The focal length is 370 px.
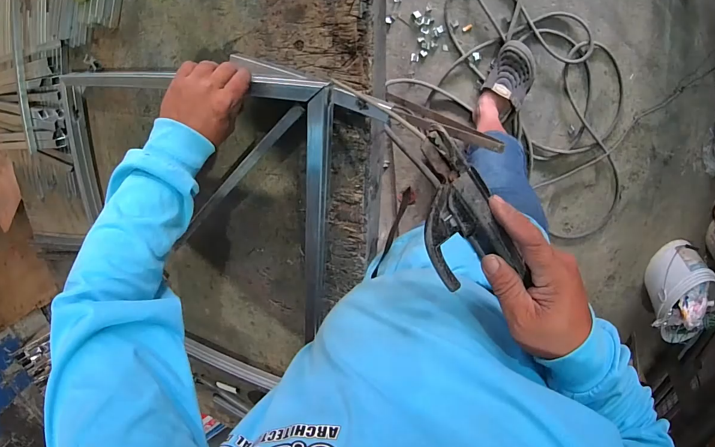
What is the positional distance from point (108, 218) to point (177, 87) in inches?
6.48

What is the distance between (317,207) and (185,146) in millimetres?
179

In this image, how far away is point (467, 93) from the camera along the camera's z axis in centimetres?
105.6

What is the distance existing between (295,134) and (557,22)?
0.931 meters

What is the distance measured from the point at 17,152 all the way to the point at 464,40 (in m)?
1.380

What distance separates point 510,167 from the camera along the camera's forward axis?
2.012 feet

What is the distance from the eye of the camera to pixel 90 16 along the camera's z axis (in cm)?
43.7

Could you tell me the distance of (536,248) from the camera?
25.4 centimetres

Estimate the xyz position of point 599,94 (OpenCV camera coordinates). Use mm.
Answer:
(773, -365, 923)

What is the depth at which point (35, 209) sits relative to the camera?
0.828 metres

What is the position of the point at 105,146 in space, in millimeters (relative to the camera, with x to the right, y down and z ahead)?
(-504, -143, 606)

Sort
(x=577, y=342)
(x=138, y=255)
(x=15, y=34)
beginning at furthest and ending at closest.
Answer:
1. (x=15, y=34)
2. (x=138, y=255)
3. (x=577, y=342)

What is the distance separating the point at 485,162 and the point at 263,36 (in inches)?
17.36

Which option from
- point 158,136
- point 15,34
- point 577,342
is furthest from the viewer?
point 15,34

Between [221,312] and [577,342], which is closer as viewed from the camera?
[577,342]

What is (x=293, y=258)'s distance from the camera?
598mm

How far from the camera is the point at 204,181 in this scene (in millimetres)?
569

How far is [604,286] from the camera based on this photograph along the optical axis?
4.053ft

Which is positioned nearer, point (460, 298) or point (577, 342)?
point (577, 342)

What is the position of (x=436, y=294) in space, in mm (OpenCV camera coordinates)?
(80, 72, 361)

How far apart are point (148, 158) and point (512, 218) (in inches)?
13.59

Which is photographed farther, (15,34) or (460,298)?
(15,34)

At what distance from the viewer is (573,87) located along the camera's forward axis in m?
0.944
